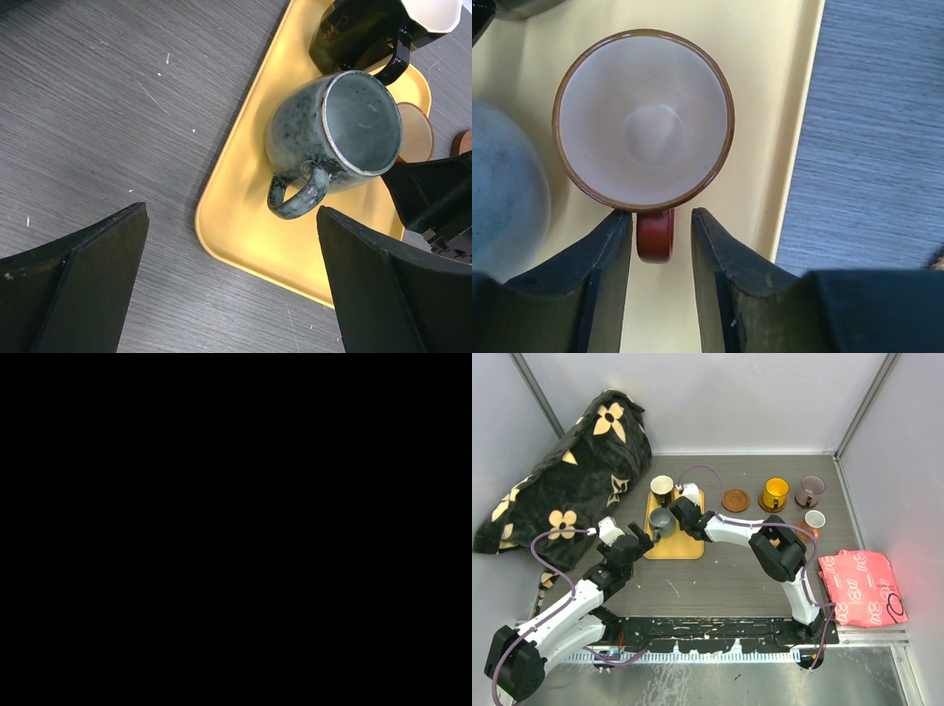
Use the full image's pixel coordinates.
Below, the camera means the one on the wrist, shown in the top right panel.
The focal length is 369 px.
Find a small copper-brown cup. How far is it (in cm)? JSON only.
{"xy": [644, 120], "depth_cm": 14.1}
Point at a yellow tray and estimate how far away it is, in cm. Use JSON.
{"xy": [766, 54], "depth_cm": 17.8}
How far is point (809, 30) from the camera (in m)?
0.17
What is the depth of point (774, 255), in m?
0.17
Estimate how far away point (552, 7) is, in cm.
18.1
